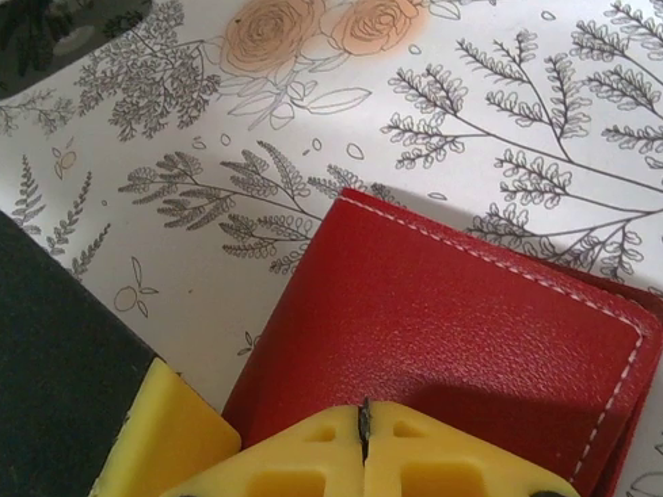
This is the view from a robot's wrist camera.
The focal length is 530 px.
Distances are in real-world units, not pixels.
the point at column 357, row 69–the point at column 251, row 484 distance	5 in
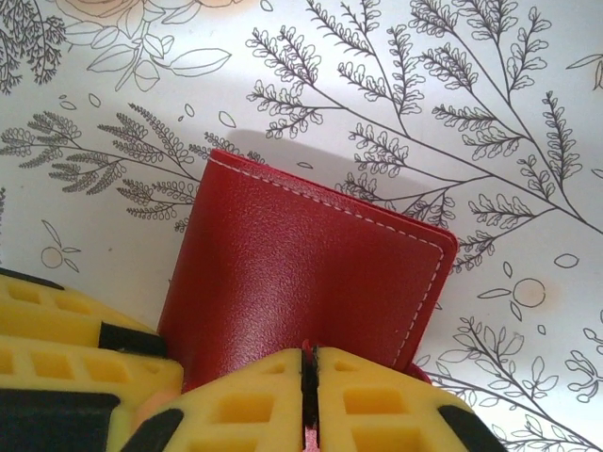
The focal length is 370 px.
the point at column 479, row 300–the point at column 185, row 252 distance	4 in
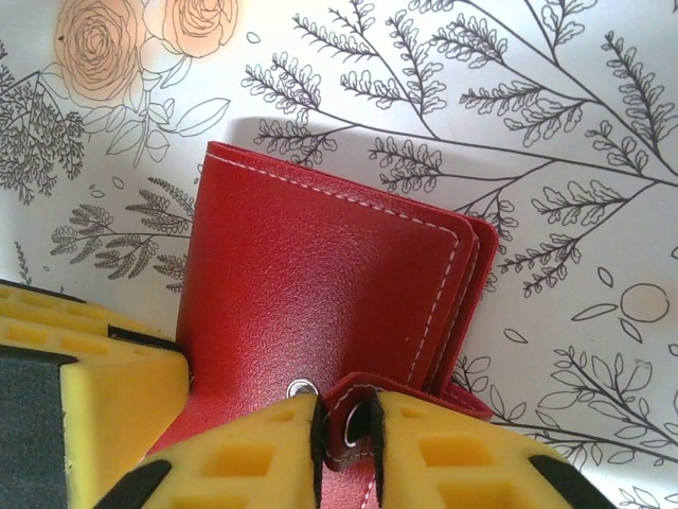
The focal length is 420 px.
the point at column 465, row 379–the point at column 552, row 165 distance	2 in
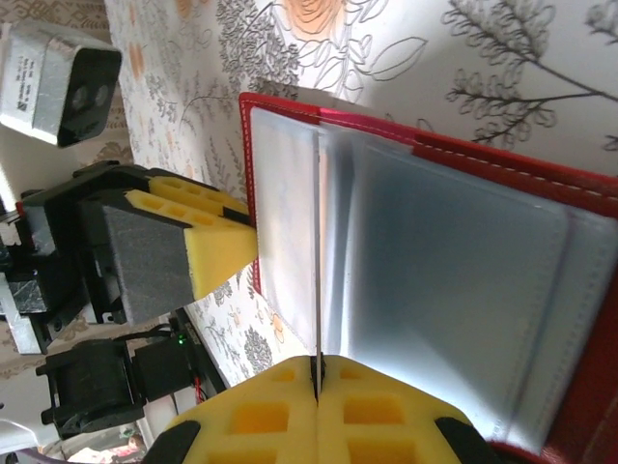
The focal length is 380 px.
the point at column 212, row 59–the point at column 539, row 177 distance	7 in
